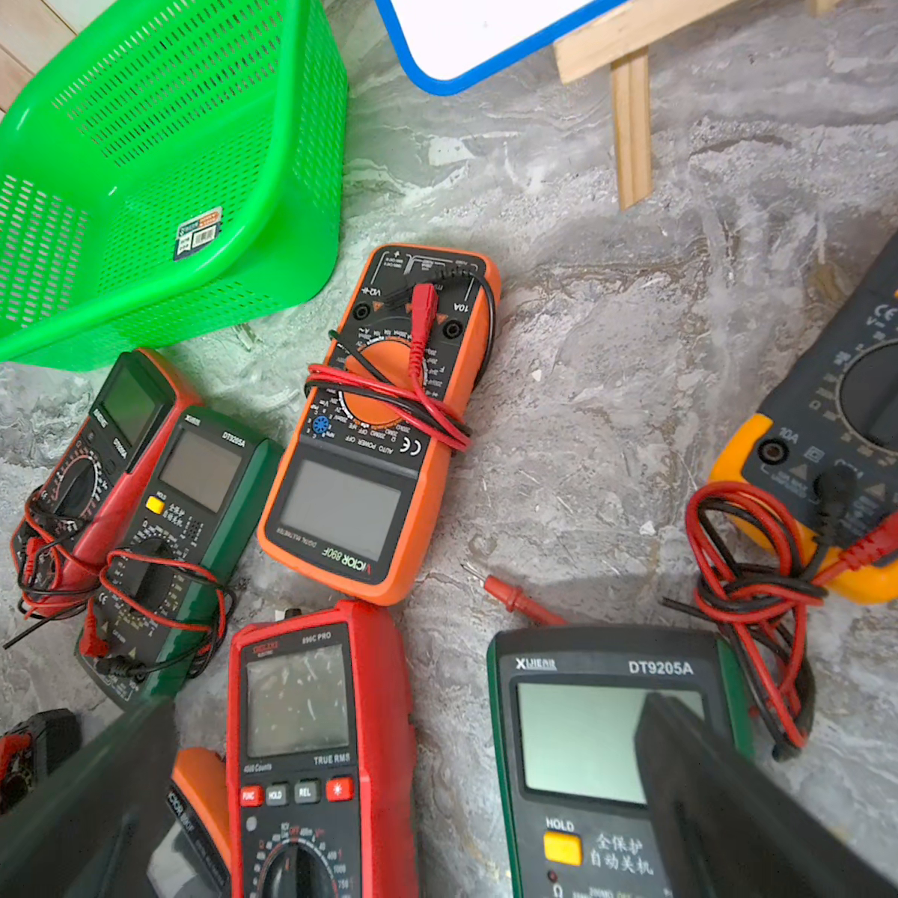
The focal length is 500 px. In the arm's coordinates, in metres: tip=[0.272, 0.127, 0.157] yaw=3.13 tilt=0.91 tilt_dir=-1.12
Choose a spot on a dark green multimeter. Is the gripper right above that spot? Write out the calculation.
Dark green multimeter: at (570, 678)
Spot straight below the gripper: (559, 677)
Error right in the picture ≈ 0.004 m
Error up in the picture ≈ 0.000 m
Picture right, in the arm's axes = (cos(yaw), sin(yaw)) = (cos(3.13), sin(3.13)) = (-1.000, 0.012)
Picture up, in the arm's axes = (-sin(yaw), cos(yaw)) = (-0.012, -1.000)
Move = error right × picture right + error up × picture up = 0.004 × (-1.000, 0.012) + 0.000 × (-0.012, -1.000) = (-0.004, 0.000) m
Target = tip + move = (0.272, 0.127) + (-0.004, 0.000) = (0.268, 0.127) m
Distance to move = √((-0.004)² + 0.000²) = 0.004 m
Lined up (within 0.02 m)? 0.004 < 0.02, so yes
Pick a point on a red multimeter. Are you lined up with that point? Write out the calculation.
Red multimeter: at (81, 506)
Spot straight below the gripper: (559, 677)
Error right in the picture ≈ -0.335 m
Error up in the picture ≈ 0.089 m
Picture right, in the arm's axes = (cos(yaw), sin(yaw)) = (cos(3.13), sin(3.13)) = (-1.000, 0.012)
Picture up, in the arm's axes = (-sin(yaw), cos(yaw)) = (-0.012, -1.000)
Move = error right × picture right + error up × picture up = -0.335 × (-1.000, 0.012) + 0.089 × (-0.012, -1.000) = (0.334, -0.093) m
Target = tip + move = (0.272, 0.127) + (0.334, -0.093) = (0.606, 0.034) m
Distance to move = √(0.334² + (-0.093)²) = 0.347 m
Lined up (within 0.02 m)? 0.347 ≥ 0.02, so no
